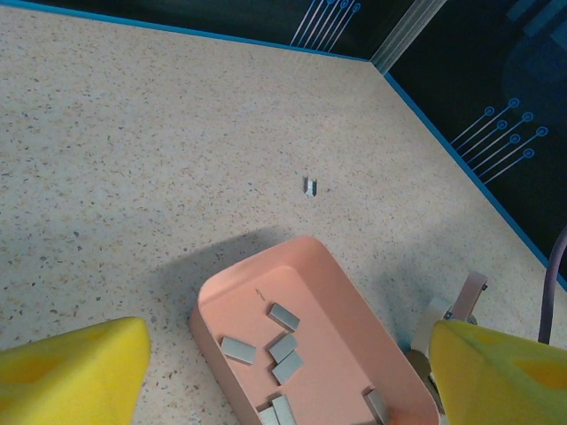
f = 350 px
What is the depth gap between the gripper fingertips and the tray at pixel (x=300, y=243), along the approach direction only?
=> 18.8 centimetres
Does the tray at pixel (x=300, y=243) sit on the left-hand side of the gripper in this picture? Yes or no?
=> no
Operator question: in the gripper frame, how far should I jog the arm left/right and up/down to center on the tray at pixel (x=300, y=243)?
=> 1.0 centimetres to the right; 8.9 centimetres down
